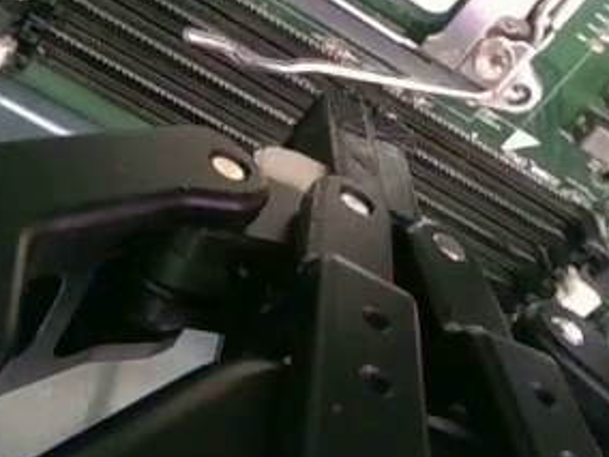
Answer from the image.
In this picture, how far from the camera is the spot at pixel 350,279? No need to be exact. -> ~10 cm
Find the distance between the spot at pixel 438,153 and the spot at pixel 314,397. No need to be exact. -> ~13 cm
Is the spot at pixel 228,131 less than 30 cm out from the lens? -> yes
